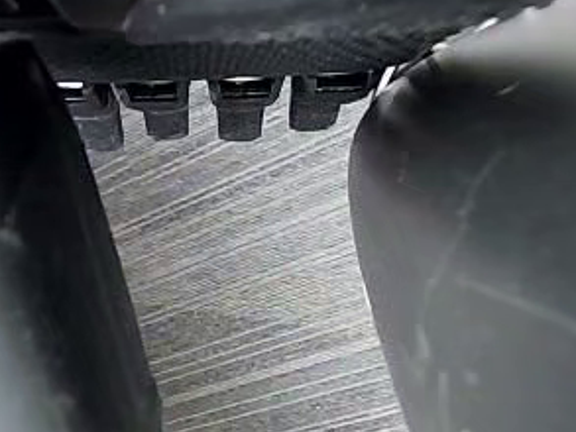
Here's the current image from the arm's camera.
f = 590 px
(1) Quick one: depth of point (362,403) (cm)? Answer in JSON.
Solution: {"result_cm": 68.5}
(2) How far is point (138,378) from where the picture was taken (cm)? Answer in JSON.
Solution: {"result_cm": 7.0}
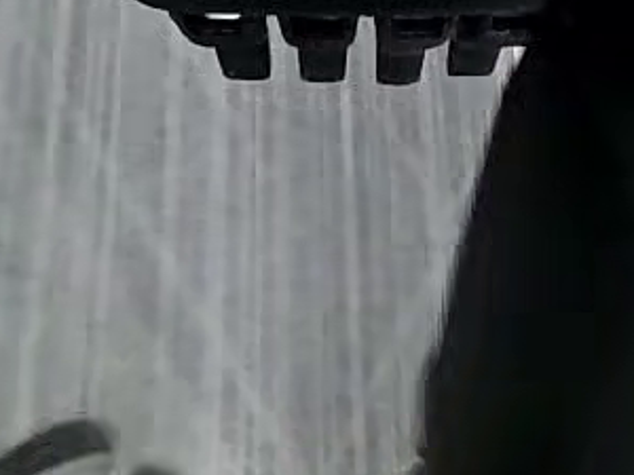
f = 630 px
(3) Quick one: depth of point (1,414) (cm)? Answer in JSON.
Solution: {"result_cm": 54.9}
(4) How far is point (104,290) from where the picture was taken (cm)? Answer in JSON.
Solution: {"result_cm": 60.0}
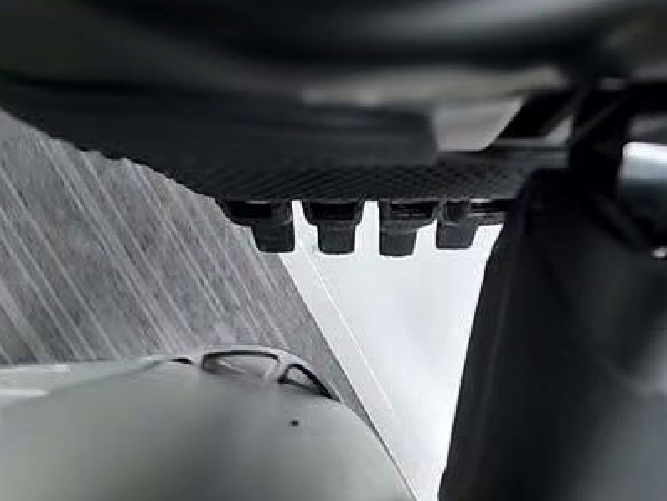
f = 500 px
(5) Quick one: depth of point (44,218) (cm)? Answer in JSON.
Solution: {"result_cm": 55.4}
(6) How far is point (327,441) from where the picture was taken (cm)? Answer in JSON.
Solution: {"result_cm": 14.0}
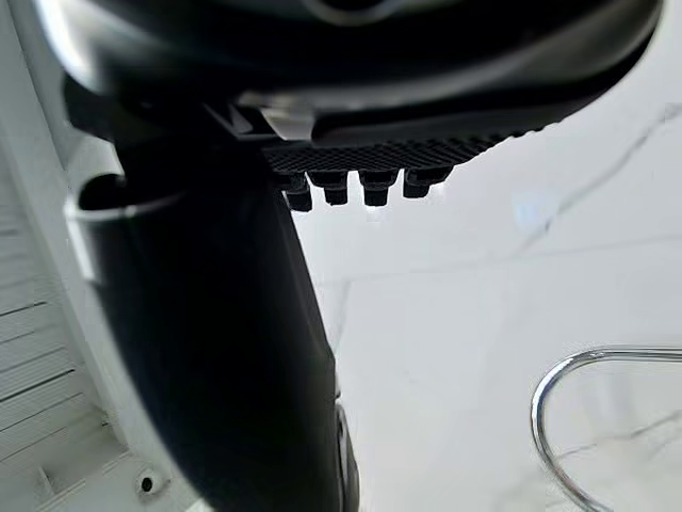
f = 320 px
(7) Quick one: depth of point (564,124) (cm)? Answer in JSON.
Solution: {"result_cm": 44.3}
(8) How far is point (103,112) from where the picture was taken (cm)? Answer in JSON.
Solution: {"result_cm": 4.4}
